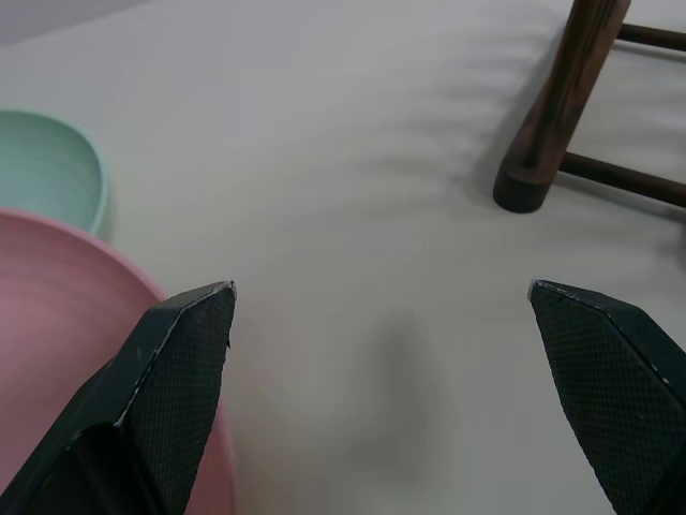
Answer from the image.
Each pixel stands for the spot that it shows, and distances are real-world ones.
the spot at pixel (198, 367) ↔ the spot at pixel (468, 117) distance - 8.9 inches
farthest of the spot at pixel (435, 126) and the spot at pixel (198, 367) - the spot at pixel (435, 126)
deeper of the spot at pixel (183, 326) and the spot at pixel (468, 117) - the spot at pixel (468, 117)
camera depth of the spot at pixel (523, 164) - 7.6 inches
